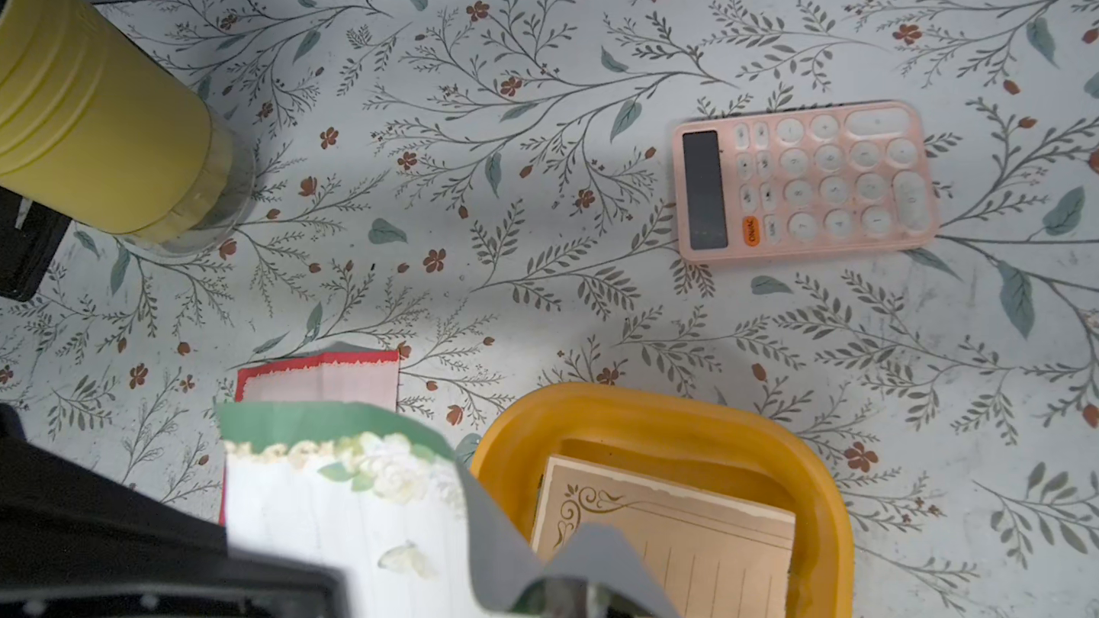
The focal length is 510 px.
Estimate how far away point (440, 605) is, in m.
0.114
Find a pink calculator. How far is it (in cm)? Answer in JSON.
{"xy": [805, 181], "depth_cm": 30.1}
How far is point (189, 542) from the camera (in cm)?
10.1
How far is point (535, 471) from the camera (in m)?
0.273
